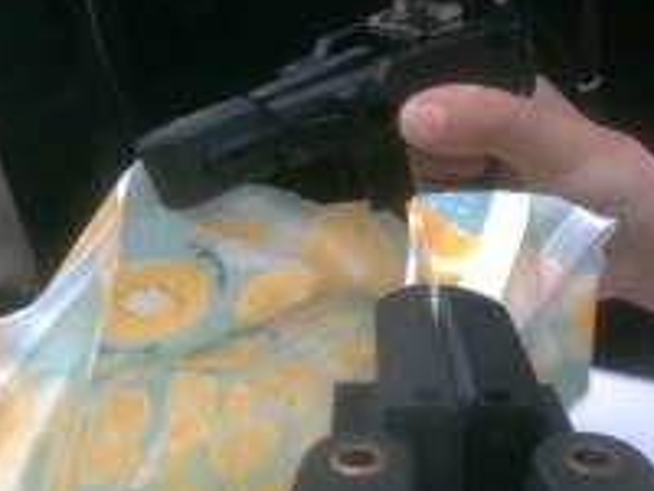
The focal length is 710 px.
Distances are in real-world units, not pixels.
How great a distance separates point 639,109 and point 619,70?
73mm

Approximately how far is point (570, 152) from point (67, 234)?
1562mm

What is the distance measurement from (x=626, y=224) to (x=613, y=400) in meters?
0.337

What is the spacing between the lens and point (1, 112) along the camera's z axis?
1.457 m

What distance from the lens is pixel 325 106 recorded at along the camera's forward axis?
223 mm

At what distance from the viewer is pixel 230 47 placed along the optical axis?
1576mm

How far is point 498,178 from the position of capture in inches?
9.97

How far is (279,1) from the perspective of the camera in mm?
1473

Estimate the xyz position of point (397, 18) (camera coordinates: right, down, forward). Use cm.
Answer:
(2.4, -7.7, 24.5)

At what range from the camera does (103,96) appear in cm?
161.9

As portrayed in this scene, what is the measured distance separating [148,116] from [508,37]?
5.150 feet

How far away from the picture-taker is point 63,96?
154.8cm

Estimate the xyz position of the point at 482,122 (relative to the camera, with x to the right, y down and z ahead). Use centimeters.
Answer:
(4.9, -3.8, 22.1)

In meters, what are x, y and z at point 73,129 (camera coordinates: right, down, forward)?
(-0.546, -0.249, 1.584)

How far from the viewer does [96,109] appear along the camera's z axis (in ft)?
5.290

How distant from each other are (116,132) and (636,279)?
5.012 feet

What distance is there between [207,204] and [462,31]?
0.321ft

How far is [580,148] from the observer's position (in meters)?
0.236
